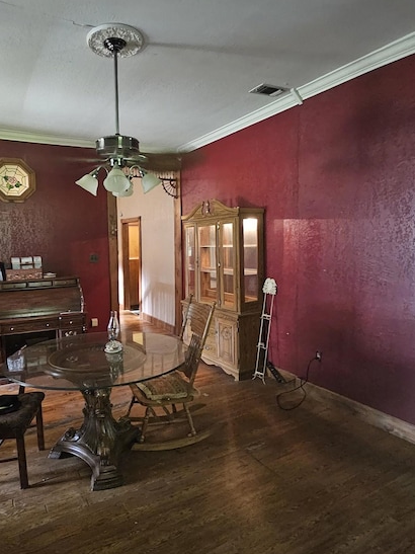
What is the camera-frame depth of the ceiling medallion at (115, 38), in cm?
236.3
